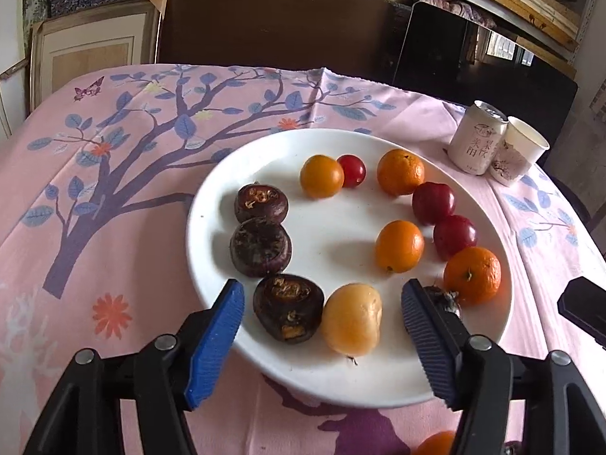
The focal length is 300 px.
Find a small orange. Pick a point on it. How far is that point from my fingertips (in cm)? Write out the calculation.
Where the fingertips would meet: pixel (321, 288), depth: about 13.1 cm
Small orange: pixel (399, 247), depth: about 20.2 cm
Ahead = object depth - fingertip depth = 20.2 - 13.1 = 7.1 cm
Right of the fingertips: about 5.5 cm
Down from the fingertips: about -0.9 cm
Distance = sqrt(ahead^2 + right^2 + down^2) = sqrt(7.1^2 + 5.5^2 + (-0.9)^2) = 9.0 cm
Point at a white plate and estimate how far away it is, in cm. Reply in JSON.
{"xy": [335, 231], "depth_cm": 23.8}
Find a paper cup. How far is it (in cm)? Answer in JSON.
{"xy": [522, 145], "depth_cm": 31.6}
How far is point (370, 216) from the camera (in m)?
0.26
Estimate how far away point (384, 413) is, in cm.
14.8
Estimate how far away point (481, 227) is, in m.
0.25
